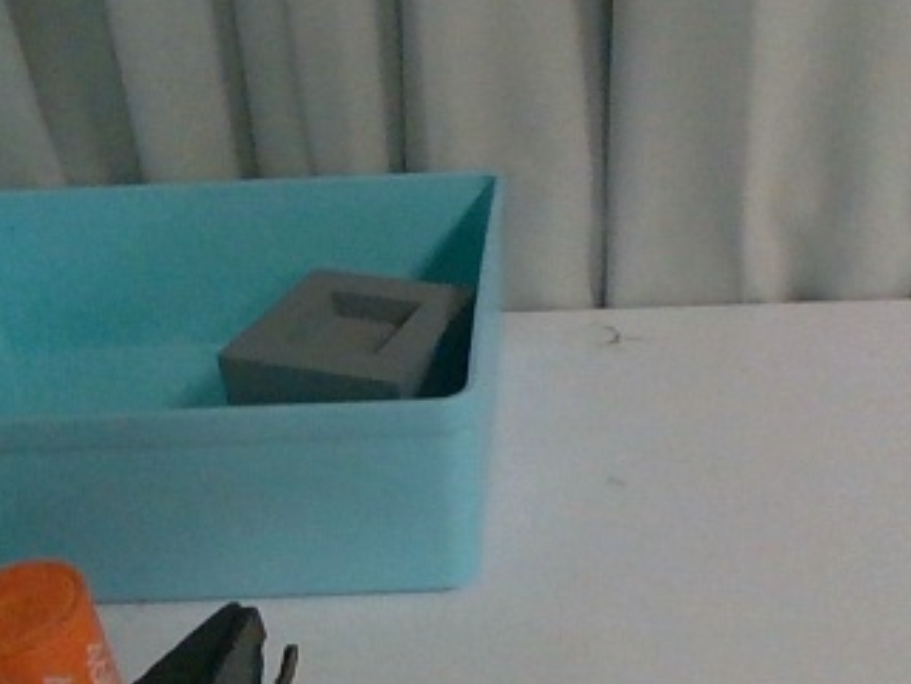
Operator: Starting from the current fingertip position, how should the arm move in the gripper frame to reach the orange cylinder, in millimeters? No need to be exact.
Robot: left: 184 / down: 183 / forward: 183
